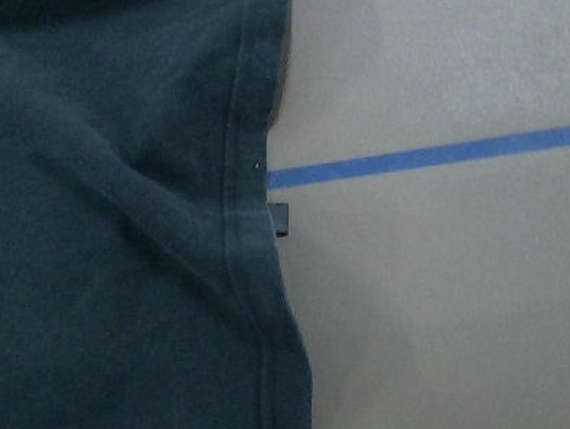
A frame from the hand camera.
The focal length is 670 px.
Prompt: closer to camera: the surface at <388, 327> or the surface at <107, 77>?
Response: The surface at <388, 327>.

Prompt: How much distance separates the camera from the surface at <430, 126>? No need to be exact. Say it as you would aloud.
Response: Thirteen inches.

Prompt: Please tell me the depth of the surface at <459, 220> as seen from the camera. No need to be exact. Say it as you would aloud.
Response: Twelve inches.

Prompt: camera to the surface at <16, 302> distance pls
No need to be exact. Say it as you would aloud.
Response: Thirteen inches.

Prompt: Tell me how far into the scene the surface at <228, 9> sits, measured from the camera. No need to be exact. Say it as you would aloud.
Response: Fourteen inches.

